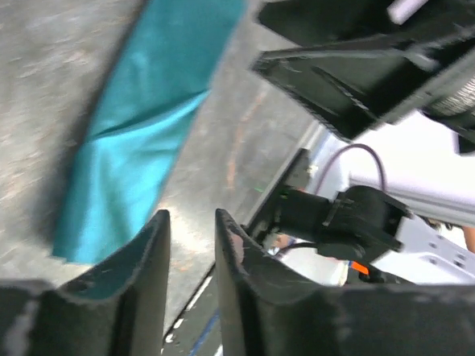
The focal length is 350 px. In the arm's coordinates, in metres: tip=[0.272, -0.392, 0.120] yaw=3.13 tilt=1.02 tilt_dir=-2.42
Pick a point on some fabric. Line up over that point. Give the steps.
Fabric: at (155, 93)
Going straight down, the gripper lands at: (56, 172)
Gap right in the image ~ 0.077 m
Gap up in the image ~ 0.045 m
Image right, in the arm's axes = (cos(yaw), sin(yaw)) = (cos(3.13), sin(3.13)) = (-1.000, 0.012)
Image up, in the arm's axes = (-sin(yaw), cos(yaw)) = (-0.012, -1.000)
Move = gap right * image right + gap up * image up = 0.077 * (-1.000, 0.012) + 0.045 * (-0.012, -1.000) = (-0.078, -0.044) m
New position = tip + move = (0.272, -0.392) + (-0.078, -0.044) = (0.194, -0.436) m
Length of the move = sqrt((-0.078)**2 + (-0.044)**2) = 0.090 m
Lined up already (within 0.02 m)? 0.090 >= 0.02, so no
